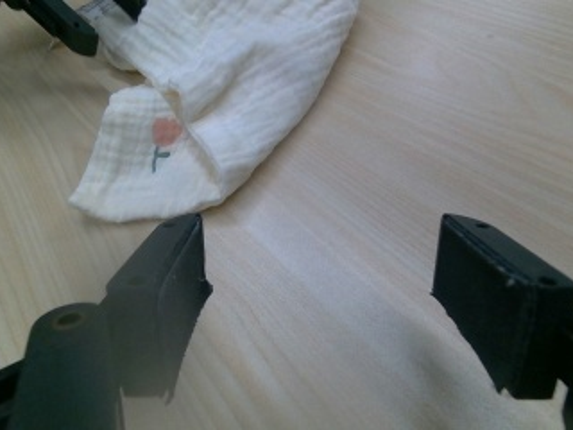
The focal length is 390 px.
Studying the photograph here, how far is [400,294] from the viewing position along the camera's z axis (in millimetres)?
138

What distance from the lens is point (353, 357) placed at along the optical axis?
0.128 metres

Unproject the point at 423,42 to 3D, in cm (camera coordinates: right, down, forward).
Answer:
(7.8, -9.9, 22.1)

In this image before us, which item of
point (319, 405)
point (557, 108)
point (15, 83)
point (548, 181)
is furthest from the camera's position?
point (15, 83)

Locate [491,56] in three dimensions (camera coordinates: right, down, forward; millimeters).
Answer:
(107, -83, 203)

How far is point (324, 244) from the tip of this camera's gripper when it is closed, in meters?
0.043

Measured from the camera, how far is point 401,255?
0.146m

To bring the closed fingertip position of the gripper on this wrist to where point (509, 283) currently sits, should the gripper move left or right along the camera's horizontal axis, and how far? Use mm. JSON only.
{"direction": "right", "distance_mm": 32}

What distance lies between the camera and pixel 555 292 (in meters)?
0.065

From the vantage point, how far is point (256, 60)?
0.694ft

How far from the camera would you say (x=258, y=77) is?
20.9 cm

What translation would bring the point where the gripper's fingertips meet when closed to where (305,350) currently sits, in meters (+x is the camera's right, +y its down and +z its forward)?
(-0.002, 0.040, 0.020)

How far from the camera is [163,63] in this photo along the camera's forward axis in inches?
9.19

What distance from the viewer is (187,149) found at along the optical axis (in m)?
0.200

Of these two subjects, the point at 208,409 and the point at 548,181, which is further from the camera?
the point at 548,181

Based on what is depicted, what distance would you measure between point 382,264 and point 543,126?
0.325 ft

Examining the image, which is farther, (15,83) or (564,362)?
(15,83)

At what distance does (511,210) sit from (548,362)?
0.306 ft

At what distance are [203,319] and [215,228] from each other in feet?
0.136

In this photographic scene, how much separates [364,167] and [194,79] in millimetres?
100

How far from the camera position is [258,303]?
0.145 metres

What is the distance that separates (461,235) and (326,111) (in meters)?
0.130

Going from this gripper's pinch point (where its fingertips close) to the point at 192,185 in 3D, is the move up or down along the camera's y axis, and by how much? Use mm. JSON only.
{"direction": "up", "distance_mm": 20}

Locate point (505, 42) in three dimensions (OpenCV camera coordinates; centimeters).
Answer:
(11.8, -9.3, 20.8)

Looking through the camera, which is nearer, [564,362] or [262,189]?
[564,362]

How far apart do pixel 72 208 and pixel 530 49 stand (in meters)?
0.249

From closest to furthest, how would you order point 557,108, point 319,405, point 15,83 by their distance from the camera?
point 319,405 < point 557,108 < point 15,83
